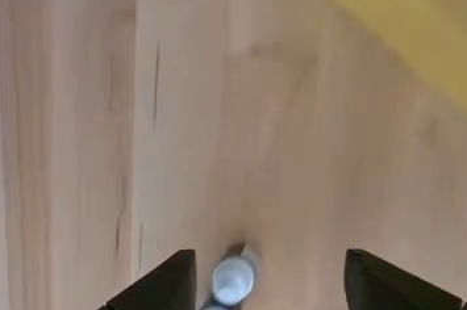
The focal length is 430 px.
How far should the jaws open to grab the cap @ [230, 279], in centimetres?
1.8 cm
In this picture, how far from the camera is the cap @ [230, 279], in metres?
0.175 m
